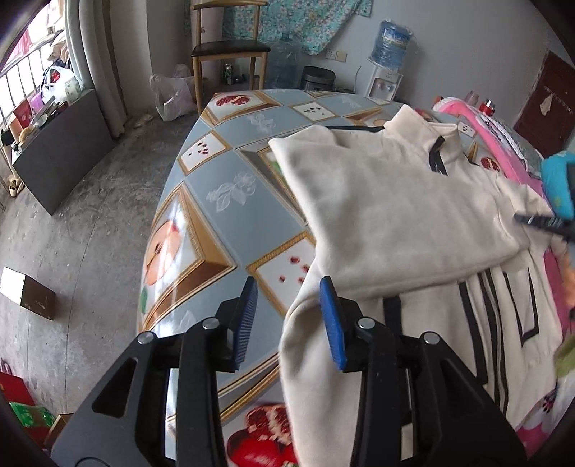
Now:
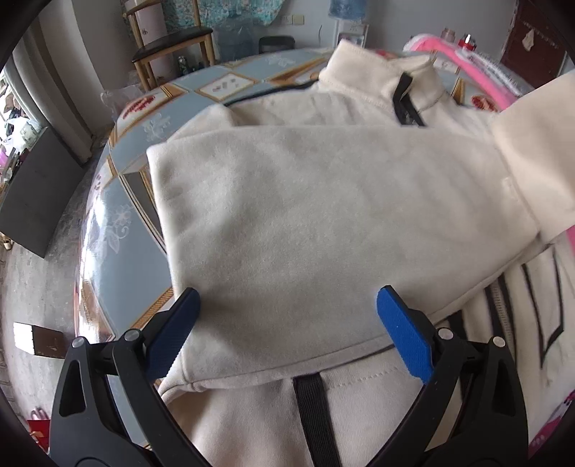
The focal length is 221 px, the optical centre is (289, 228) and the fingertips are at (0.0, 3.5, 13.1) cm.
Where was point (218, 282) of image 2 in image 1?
[344, 231]
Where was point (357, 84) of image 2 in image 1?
[409, 137]
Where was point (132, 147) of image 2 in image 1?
[242, 131]
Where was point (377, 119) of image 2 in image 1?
[418, 163]
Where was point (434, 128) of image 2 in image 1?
[452, 176]
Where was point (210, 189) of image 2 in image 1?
[329, 179]
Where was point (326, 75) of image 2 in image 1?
[389, 126]
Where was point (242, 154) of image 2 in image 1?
[347, 165]
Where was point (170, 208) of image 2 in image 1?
[303, 183]
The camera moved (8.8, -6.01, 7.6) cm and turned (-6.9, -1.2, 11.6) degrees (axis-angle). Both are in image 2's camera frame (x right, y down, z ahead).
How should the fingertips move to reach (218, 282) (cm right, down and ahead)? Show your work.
Match in image 1: (344, 231)
Lens distortion: small
Without the rotation = (344, 231) rotated by (6.9, 1.2, -11.6) degrees = (346, 193)
Parallax in x = 346 - 218 = 128 px
Pixels from centre = 346 - 289 = 57 px
Depth = (focal length * move right - pixels from centre * move ahead) / parallax = (221 * 8.8 - 57 * 7.6) / 128 = (1944.8 - 433.2) / 128 = 1511.6 / 128 = 11.8 cm
Right of the camera ~ -4.0 cm
Down from the camera ~ 3.0 cm
Offset = (right, down, depth) - fingertips = (-4.0, 3.0, 11.8) - (0.0, 3.5, 13.1) = (-4.0, -0.5, -1.3) cm
Between the fingers? maybe
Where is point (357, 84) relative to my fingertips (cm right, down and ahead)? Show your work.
Match in image 1: (409, 137)
Lens distortion: too large to triangulate
Estimated depth ~ 19.3 cm
Right of the camera ~ 7.4 cm
Down from the camera ~ -15.5 cm
Offset = (right, down, depth) - fingertips = (7.4, -15.5, 19.3) - (0.0, 3.5, 13.1) = (7.4, -19.0, 6.2) cm
Between the fingers? no
